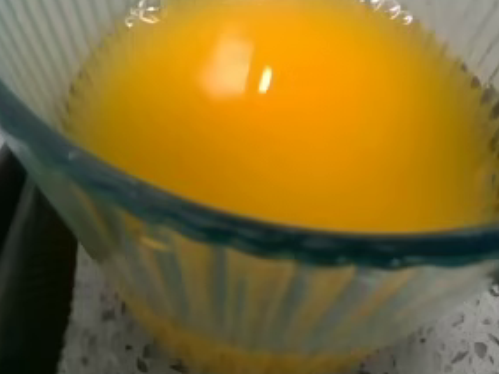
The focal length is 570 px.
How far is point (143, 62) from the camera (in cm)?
11.9
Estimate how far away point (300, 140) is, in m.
0.112
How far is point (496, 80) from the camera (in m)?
0.109
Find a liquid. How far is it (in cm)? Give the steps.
Position in the image: (283, 104)
Opposite edges: (91, 60), (487, 140)
Span in the image = √((487 − 91)² + (140 − 60)²) = 404 px
Real span ≈ 7.9 cm
Distance from the camera = focal length × real span ÷ span in the image = 570 × 7.9 ÷ 404 = 11.1 cm
